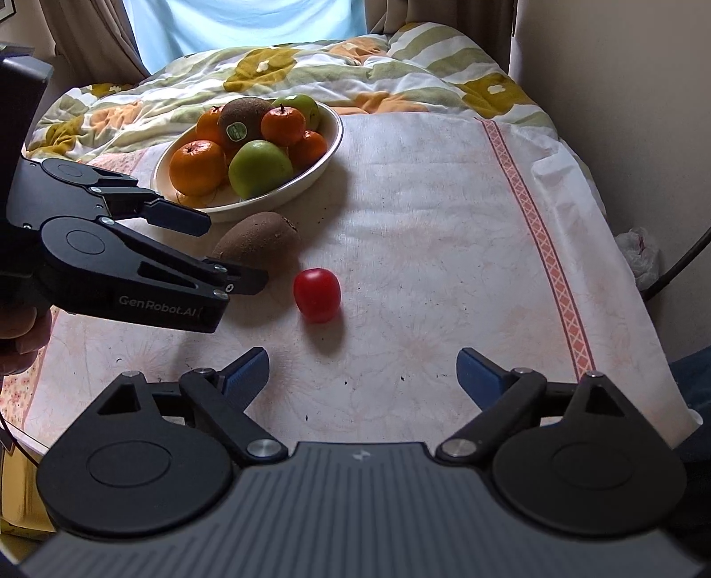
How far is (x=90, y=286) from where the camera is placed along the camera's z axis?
0.087 meters

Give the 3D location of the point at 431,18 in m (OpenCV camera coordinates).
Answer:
(0.268, -0.944, 0.943)

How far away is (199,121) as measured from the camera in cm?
30.5

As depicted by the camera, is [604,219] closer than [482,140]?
Yes

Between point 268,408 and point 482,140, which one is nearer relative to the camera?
point 268,408

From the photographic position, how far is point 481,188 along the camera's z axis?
0.937ft

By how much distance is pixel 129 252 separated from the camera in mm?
110

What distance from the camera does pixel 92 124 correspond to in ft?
2.650

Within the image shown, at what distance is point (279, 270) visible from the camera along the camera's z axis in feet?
0.790

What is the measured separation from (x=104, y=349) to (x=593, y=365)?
0.371m

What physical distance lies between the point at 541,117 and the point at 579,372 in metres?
0.634

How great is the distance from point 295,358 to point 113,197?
0.151 m

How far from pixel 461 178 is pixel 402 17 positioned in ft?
3.584

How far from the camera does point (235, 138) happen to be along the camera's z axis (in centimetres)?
27.7

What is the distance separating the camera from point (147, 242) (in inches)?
4.97

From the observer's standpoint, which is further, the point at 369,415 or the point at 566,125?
the point at 566,125

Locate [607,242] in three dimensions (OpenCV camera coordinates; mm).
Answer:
(174, -22, 184)

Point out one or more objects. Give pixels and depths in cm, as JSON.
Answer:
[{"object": "loose brown kiwi", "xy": [257, 240], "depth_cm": 21.5}, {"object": "small red tomato", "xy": [317, 294], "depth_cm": 20.4}, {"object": "white bowl", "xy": [331, 146], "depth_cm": 27.5}, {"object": "plastic bag", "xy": [640, 254], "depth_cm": 54.2}, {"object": "flowered quilt", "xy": [311, 67], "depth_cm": 77.6}]
